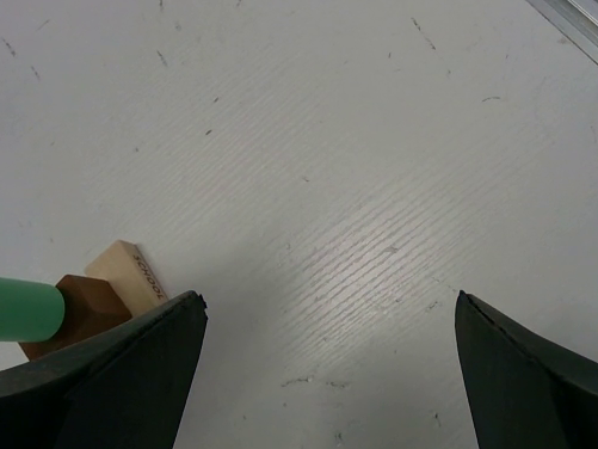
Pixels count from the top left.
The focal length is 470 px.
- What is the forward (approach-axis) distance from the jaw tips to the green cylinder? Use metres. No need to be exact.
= 0.03
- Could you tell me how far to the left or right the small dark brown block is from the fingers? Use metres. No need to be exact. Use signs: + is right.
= -0.12
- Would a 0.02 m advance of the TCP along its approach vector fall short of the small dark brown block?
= yep
